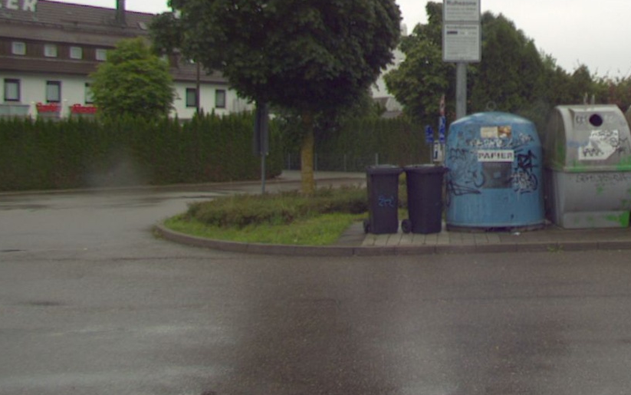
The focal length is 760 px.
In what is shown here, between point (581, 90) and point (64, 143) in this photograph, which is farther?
point (64, 143)

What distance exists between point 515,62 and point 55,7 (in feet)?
186

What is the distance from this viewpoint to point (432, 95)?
29094 millimetres

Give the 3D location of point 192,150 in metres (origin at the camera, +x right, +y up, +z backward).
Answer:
(-5.36, 2.09, -36.10)

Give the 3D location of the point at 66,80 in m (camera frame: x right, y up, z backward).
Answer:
(-17.16, 8.16, -58.06)

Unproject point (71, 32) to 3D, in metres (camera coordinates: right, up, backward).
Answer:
(-17.70, 12.02, -60.76)

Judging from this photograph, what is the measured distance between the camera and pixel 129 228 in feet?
46.7

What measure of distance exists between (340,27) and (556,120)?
4.33m

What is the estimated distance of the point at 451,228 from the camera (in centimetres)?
1050

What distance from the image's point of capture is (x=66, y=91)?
58.2m

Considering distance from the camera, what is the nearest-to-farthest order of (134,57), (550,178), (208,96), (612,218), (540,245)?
(540,245) → (612,218) → (550,178) → (134,57) → (208,96)

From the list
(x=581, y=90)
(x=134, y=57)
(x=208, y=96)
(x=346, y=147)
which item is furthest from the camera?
(x=208, y=96)

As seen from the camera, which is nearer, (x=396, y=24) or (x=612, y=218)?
(x=612, y=218)

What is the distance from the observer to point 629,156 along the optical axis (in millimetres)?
9554

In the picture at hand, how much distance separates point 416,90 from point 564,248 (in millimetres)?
17831

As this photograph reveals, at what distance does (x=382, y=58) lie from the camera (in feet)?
45.7

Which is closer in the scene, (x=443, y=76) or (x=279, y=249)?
(x=279, y=249)

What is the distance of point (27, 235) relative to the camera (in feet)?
44.8

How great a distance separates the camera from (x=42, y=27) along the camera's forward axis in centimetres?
5985

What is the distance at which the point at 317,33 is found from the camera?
12535mm

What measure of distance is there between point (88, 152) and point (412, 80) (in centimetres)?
1531

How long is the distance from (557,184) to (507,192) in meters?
0.88

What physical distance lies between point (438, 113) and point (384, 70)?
12.1m
